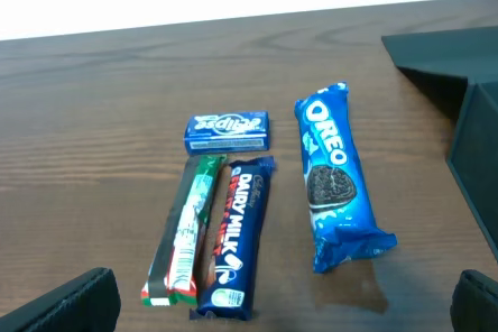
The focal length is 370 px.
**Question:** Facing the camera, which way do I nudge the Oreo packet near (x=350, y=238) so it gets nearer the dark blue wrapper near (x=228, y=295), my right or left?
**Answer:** right

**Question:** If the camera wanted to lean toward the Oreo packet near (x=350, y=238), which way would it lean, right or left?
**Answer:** right

